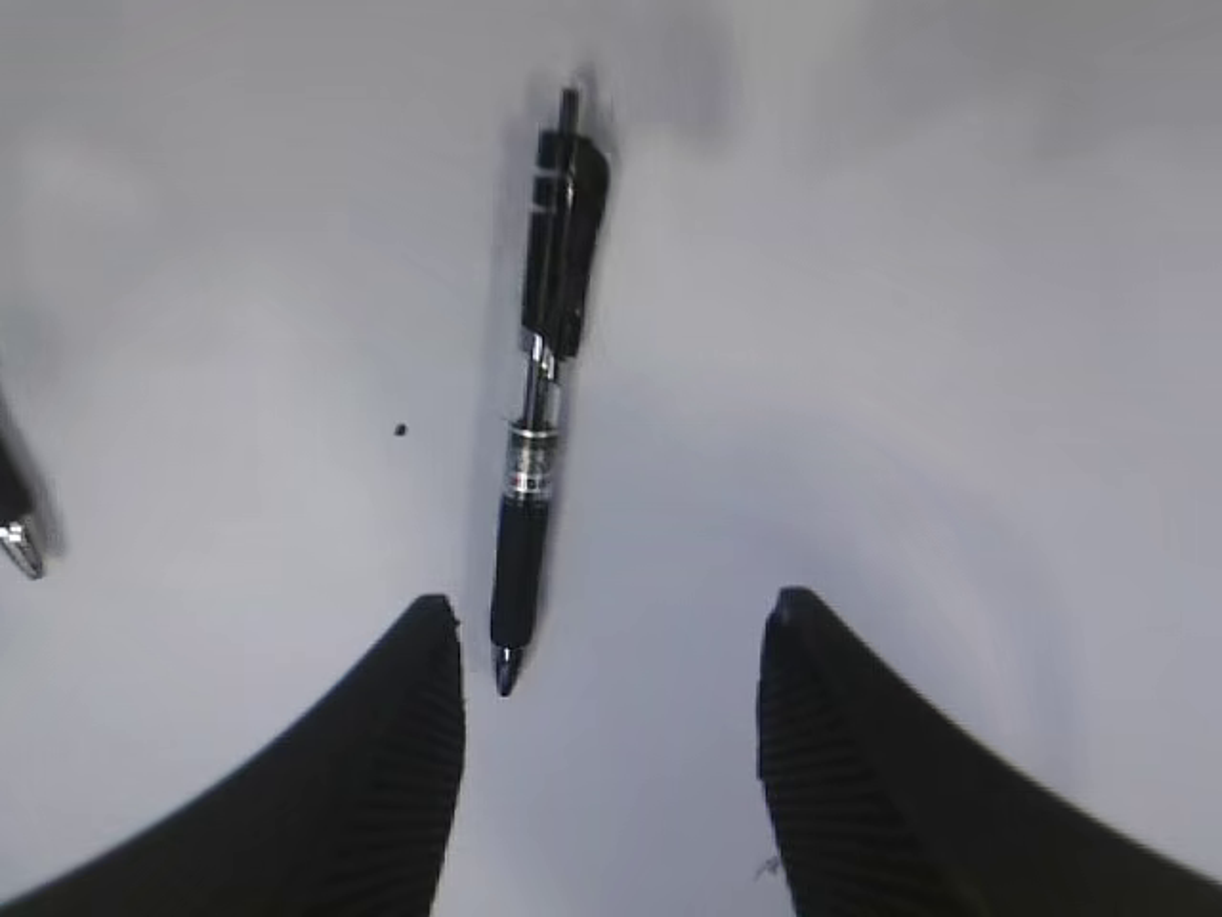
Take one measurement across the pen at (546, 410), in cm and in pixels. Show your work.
Real size ≈ 13.4 cm
Opposite edges: (520, 669), (578, 114)
Size in pixels = √((578 − 520)² + (669 − 114)²) = 558 px
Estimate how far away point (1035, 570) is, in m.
0.235
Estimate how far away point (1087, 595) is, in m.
0.237
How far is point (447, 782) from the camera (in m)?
0.108
